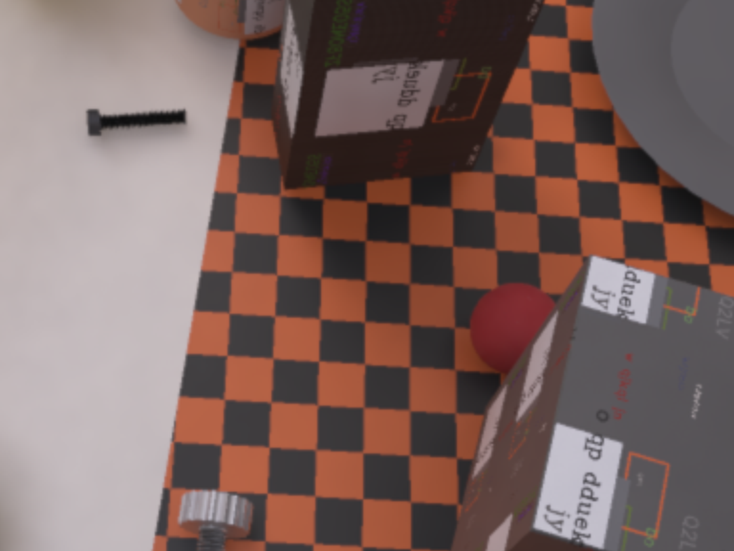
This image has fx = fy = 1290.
### Range to the bolt near (x=132, y=119) (centimetres)?
59.0

### How far does the ball near (x=507, y=324) lie from the point of view of this shot (centimetres)?
54.0

### Given the point at (x=733, y=465) and the point at (x=557, y=115), return the one farther from the camera.
point at (x=557, y=115)

### Is the box near (x=616, y=469) more than 20 cm from where the picture was taken?
yep

### Give the depth of the point at (x=505, y=117) relative to the camera. (in centimetres)
62.8

### Depth-wise, which is further back, the point at (x=643, y=44) or the point at (x=679, y=523)?
point at (x=643, y=44)

